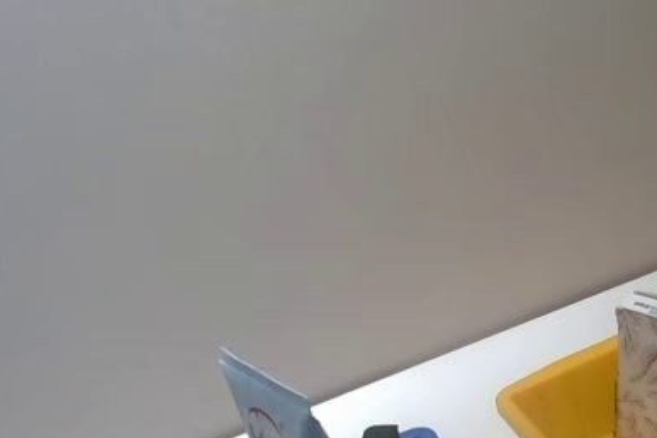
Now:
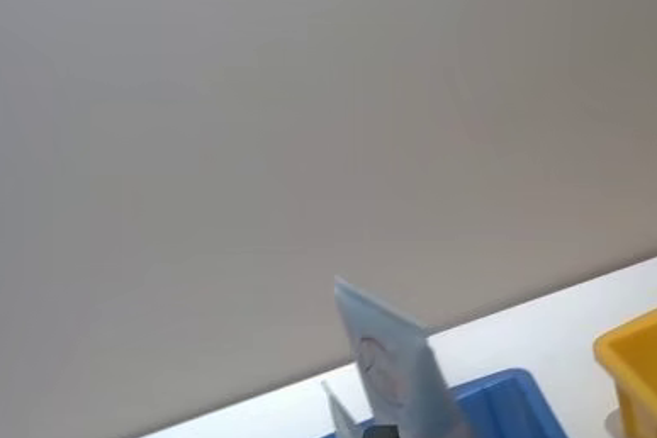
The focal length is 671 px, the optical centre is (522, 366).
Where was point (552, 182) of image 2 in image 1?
[457, 236]
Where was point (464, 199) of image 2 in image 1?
[368, 256]
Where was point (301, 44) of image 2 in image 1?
[191, 108]
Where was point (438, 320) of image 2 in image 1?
[348, 376]
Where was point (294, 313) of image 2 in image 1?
[194, 376]
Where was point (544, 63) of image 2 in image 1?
[442, 123]
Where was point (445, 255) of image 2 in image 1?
[352, 312]
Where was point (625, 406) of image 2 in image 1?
out of view
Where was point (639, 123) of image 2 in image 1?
[539, 177]
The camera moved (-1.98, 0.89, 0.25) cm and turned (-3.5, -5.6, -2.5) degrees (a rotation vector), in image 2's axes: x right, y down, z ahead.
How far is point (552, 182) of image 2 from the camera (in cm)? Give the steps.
Same point in image 1: (457, 236)
Lens distortion: small
Corrected for the turn = (457, 236) rotated by (3.5, 5.6, 2.5) degrees = (529, 192)
Disparity in x = 529 − 552 = -23 px
Pixels from centre = 529 − 522 = 7 px
Depth = (focal length × move right − pixels from centre × move ahead) / disparity = (671 × (-1.98) − 7 × 0.25) / (-23) = (-1328.58 − 1.75) / (-23) = -1330.33 / (-23) = 57.8 cm
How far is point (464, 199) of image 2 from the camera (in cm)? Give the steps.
Same point in image 1: (368, 256)
Lens distortion: small
Corrected for the turn = (368, 256) rotated by (3.5, 5.6, 2.5) degrees = (440, 210)
Disparity in x = 440 − 464 = -24 px
Pixels from centre = 440 − 522 = -82 px
Depth = (focal length × move right − pixels from centre × move ahead) / disparity = (671 × (-1.98) − (-82) × 0.25) / (-24) = (-1328.58 − (-20.5)) / (-24) = -1308.08 / (-24) = 54.5 cm
